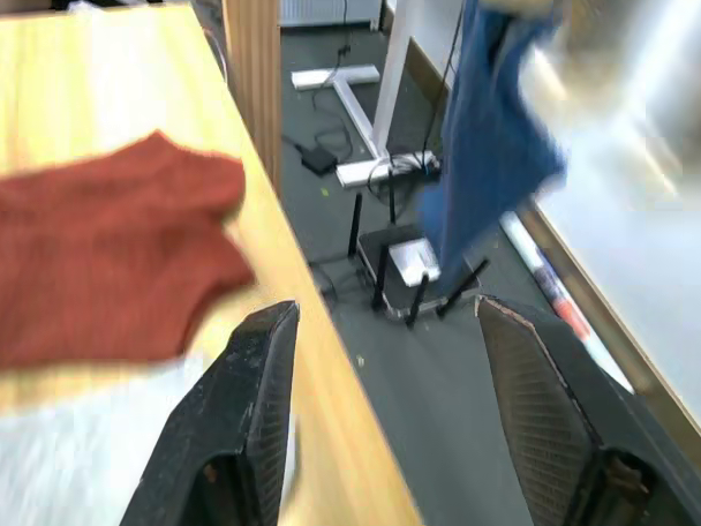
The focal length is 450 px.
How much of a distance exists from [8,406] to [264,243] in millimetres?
161

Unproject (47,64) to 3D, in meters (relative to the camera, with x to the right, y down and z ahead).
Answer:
(-0.259, -0.170, 0.382)

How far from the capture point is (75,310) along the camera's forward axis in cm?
25.2

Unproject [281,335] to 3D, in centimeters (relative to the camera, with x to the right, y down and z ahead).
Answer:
(-1.3, 1.3, 8.3)

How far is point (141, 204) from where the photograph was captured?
29.6 cm

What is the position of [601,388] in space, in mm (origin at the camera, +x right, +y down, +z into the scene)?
(36, 18, 65)

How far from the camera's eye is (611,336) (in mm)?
979

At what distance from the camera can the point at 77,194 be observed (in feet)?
0.984

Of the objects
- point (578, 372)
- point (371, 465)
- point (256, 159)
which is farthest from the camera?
point (256, 159)

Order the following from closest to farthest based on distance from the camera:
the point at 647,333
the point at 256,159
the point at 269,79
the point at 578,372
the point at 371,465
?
the point at 578,372, the point at 371,465, the point at 256,159, the point at 269,79, the point at 647,333

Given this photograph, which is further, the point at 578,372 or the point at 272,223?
the point at 272,223

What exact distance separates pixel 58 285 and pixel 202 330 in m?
0.088

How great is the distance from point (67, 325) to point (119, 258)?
0.156 ft

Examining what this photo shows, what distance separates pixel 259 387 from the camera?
0.222ft

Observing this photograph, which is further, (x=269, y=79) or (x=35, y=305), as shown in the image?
(x=269, y=79)

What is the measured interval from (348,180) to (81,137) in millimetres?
956

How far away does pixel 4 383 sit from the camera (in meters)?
0.232

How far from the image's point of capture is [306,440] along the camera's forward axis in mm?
235

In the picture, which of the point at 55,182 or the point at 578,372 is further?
the point at 55,182

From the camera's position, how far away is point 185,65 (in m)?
0.402

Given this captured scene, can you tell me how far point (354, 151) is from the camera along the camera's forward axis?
136.3cm

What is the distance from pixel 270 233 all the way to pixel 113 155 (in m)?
0.131

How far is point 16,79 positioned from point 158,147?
154 millimetres
